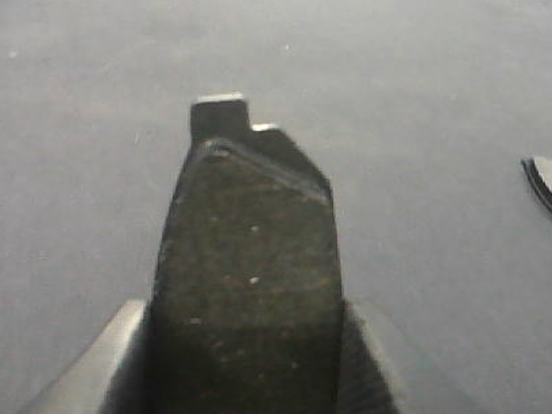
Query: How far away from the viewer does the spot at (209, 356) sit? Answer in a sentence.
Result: The spot at (209, 356) sits 4.5 in from the camera.
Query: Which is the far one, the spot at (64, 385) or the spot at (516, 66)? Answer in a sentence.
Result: As for the spot at (64, 385) and the spot at (516, 66), the farther away is the spot at (516, 66).
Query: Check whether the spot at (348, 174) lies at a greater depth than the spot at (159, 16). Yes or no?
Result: No
